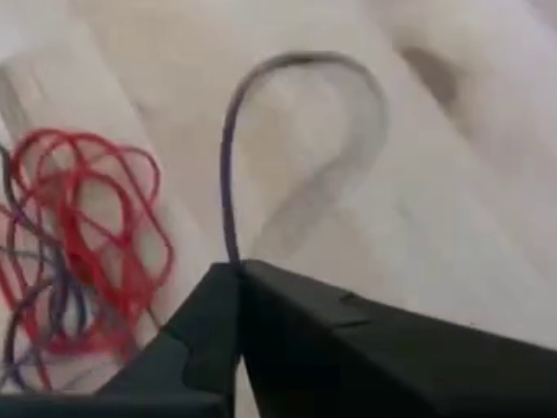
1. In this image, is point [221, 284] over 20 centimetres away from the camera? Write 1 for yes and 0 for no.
0
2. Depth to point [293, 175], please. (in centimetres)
Estimated at 17.4 centimetres.
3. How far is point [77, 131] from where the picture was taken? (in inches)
Somewhere near 6.9 inches.
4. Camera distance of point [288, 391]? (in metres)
Estimated at 0.063 metres.
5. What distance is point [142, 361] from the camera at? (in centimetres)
It's about 6.5 centimetres away.
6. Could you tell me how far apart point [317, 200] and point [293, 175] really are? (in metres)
That's roughly 0.011 metres.
